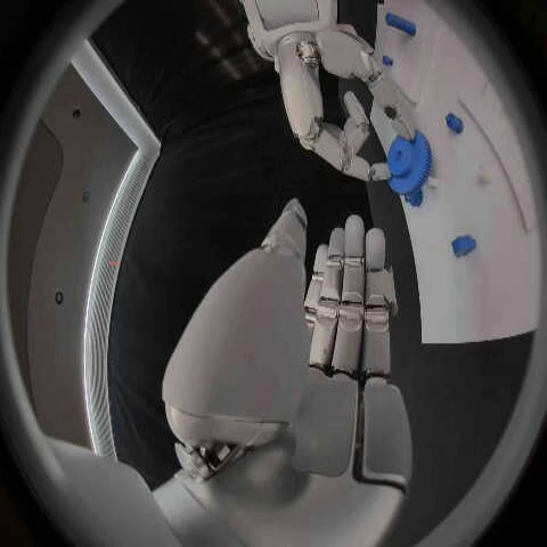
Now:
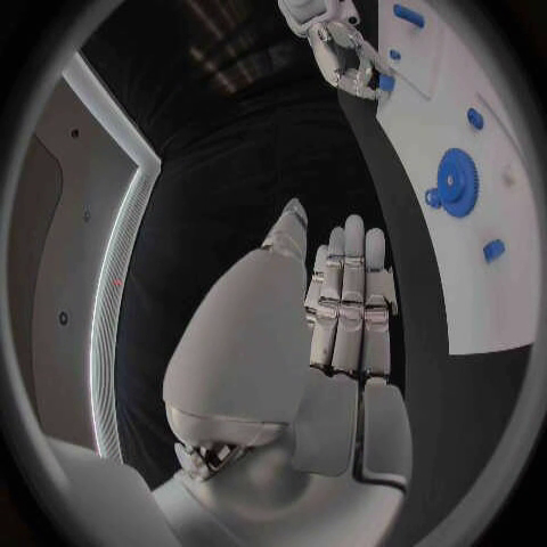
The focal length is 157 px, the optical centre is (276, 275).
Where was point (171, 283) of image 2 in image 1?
[168, 264]
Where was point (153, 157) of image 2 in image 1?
[152, 140]
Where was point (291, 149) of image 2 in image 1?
[290, 141]
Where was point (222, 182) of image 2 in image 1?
[222, 169]
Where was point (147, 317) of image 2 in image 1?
[143, 297]
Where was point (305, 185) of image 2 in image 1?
[302, 176]
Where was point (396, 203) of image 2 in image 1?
[384, 200]
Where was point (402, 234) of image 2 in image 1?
[389, 230]
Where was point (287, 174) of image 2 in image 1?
[285, 165]
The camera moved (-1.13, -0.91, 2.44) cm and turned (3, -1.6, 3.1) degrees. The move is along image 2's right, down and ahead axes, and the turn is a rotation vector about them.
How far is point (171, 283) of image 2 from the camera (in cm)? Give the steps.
Same point in image 1: (168, 264)
Lens distortion: too large to triangulate
Estimated depth ~ 76.1 cm
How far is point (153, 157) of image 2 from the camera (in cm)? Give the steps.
Same point in image 1: (152, 140)
Lens distortion: too large to triangulate
Estimated depth ~ 111.0 cm
